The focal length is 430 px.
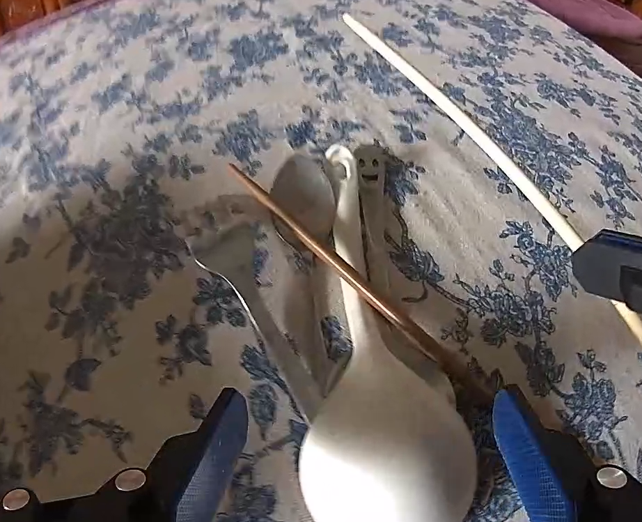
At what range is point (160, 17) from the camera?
15.00 inches

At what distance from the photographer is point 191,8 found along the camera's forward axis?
390 millimetres

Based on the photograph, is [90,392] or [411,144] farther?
[411,144]

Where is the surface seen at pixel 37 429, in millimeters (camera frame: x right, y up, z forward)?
(-118, -65, 137)

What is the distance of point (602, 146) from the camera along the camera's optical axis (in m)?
0.237

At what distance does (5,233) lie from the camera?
20.3cm

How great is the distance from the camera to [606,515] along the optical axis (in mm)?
55

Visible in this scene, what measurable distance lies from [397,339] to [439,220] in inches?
2.79

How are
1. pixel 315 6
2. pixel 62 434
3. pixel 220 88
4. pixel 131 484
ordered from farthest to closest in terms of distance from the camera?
pixel 315 6
pixel 220 88
pixel 62 434
pixel 131 484

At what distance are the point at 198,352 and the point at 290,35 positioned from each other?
0.279 meters

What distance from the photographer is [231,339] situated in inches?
6.34

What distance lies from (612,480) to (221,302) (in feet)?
0.489

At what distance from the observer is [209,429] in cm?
9.5

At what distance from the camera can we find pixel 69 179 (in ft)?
0.737

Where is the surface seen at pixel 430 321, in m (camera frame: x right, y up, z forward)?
(0.043, -0.024, 0.163)

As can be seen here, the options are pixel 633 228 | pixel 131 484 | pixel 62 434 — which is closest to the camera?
pixel 131 484

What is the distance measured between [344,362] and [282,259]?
0.177ft

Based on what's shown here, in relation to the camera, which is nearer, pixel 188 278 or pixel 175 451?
pixel 175 451

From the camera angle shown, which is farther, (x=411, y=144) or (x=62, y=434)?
(x=411, y=144)

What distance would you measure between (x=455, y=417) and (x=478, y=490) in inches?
1.20

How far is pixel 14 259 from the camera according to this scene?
190 millimetres

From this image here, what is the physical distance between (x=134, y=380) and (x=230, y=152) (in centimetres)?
13.3

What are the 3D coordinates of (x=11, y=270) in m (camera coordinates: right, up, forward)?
(-0.167, -0.002, 0.186)
